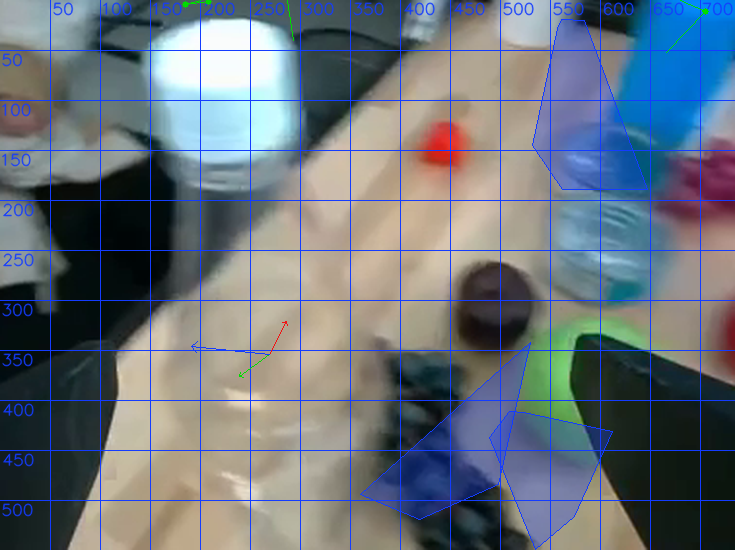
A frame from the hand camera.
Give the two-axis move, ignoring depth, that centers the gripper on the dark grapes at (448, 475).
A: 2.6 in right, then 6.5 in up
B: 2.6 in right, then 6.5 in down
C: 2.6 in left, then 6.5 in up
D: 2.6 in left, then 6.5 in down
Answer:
B
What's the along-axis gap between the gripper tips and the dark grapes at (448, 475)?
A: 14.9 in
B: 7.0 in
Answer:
B
